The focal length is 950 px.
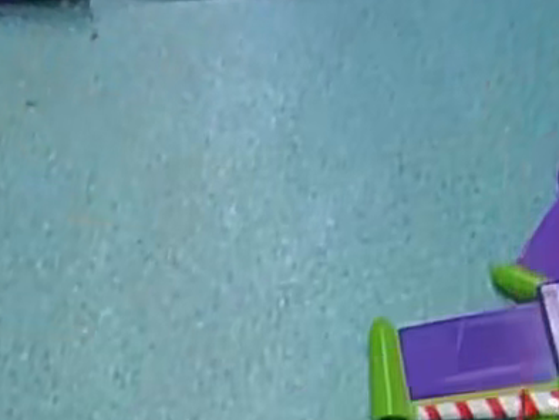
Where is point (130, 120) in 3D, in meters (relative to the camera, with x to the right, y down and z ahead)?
(-0.061, -0.037, 0.384)

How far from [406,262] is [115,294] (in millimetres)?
101

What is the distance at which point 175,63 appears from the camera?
409 millimetres

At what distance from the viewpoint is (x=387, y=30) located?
418mm

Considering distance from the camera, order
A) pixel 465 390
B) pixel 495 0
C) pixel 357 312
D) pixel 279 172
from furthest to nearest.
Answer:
pixel 495 0
pixel 279 172
pixel 357 312
pixel 465 390

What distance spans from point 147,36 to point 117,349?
0.164 m

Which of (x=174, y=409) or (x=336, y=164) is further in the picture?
(x=336, y=164)

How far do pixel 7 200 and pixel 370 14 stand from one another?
18.1 centimetres

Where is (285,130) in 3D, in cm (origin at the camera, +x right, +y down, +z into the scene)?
(0.2, -3.2, 38.0)

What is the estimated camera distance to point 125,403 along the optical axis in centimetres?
30.2

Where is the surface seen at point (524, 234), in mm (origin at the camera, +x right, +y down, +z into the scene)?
(86, 8, 336)

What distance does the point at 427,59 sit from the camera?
0.403 metres

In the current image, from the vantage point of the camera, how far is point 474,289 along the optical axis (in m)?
0.324

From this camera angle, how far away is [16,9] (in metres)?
0.437

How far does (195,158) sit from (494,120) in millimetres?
120

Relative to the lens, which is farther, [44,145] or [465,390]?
[44,145]

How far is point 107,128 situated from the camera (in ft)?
1.250

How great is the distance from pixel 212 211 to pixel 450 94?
0.365 ft

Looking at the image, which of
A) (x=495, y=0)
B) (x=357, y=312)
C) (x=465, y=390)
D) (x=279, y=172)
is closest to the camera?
(x=465, y=390)

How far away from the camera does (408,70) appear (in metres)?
0.398

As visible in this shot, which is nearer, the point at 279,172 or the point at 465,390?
the point at 465,390

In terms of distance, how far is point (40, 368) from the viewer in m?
0.312

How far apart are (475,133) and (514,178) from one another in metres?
0.026
